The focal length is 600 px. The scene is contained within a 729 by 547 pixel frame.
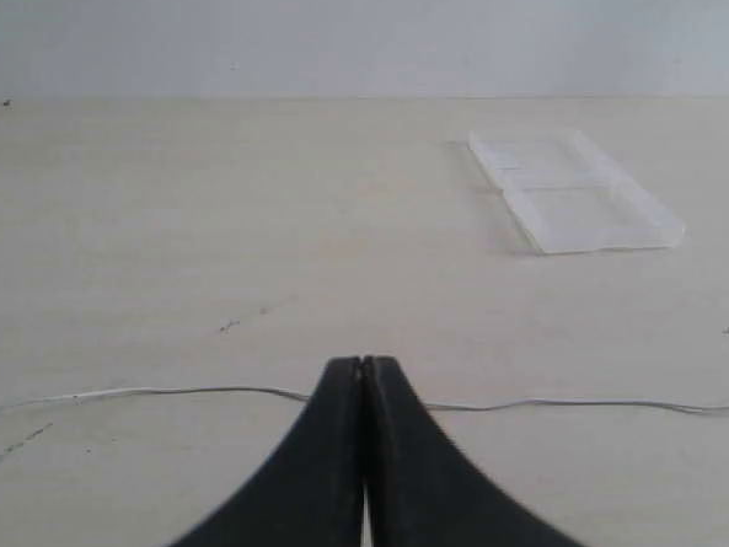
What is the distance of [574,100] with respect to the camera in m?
0.697

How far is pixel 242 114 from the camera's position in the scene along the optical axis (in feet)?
2.054

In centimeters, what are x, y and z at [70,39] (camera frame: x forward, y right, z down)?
(58.6, -28.9, -23.0)

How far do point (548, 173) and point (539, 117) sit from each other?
0.129 m

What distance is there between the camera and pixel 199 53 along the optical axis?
61.1 centimetres

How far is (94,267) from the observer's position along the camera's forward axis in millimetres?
421

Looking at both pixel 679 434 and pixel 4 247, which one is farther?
pixel 4 247

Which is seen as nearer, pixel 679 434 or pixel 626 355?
pixel 679 434

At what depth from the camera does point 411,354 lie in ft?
1.220

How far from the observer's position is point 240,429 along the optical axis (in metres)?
0.325

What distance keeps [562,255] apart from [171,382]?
0.956ft

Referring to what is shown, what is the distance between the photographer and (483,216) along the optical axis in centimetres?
49.6

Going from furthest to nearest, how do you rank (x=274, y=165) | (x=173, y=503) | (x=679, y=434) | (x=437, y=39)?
1. (x=437, y=39)
2. (x=274, y=165)
3. (x=679, y=434)
4. (x=173, y=503)

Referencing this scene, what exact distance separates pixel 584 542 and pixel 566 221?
27.1 cm

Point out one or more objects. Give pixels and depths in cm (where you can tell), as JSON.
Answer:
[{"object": "case", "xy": [573, 192], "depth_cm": 53.1}, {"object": "cable", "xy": [160, 392]}]

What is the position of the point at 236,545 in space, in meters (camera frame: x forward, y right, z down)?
(0.062, -0.013, 0.027)

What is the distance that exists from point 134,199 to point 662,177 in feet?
1.528

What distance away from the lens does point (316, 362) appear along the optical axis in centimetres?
36.4
